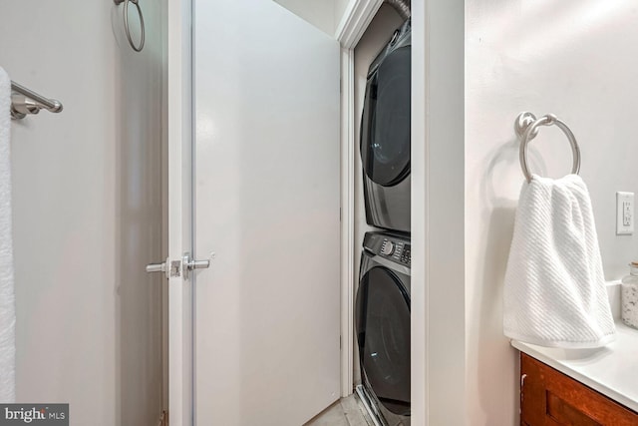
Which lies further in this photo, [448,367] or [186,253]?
[186,253]

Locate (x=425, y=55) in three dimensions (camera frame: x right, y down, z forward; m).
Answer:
(0.28, -0.41, 0.69)

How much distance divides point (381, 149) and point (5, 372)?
1285 mm

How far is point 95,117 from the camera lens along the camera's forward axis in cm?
85

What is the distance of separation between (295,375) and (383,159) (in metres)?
1.14

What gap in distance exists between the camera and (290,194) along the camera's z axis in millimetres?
1295

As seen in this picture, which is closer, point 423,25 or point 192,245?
point 423,25

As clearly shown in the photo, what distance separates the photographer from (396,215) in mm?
1175

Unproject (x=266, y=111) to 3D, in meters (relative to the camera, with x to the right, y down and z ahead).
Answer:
(-0.24, -0.47, 1.21)

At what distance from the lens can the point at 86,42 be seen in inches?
31.8

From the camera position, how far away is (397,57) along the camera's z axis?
109 centimetres

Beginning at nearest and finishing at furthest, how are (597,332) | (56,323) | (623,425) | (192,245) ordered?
(623,425) → (597,332) → (56,323) → (192,245)

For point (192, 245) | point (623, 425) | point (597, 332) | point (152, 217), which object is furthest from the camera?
point (152, 217)

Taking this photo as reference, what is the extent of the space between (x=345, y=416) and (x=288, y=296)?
0.79 meters

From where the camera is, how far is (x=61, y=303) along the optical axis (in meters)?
0.71

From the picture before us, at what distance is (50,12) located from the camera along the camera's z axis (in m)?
0.68

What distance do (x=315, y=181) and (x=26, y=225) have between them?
104cm

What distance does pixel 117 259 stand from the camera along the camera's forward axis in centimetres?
97

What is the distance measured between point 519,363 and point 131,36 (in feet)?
5.72

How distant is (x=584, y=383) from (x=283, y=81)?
1.41m

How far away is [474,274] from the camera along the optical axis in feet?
2.11

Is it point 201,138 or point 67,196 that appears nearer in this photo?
point 67,196

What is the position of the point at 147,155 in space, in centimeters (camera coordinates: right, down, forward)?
(-79, -27, 121)
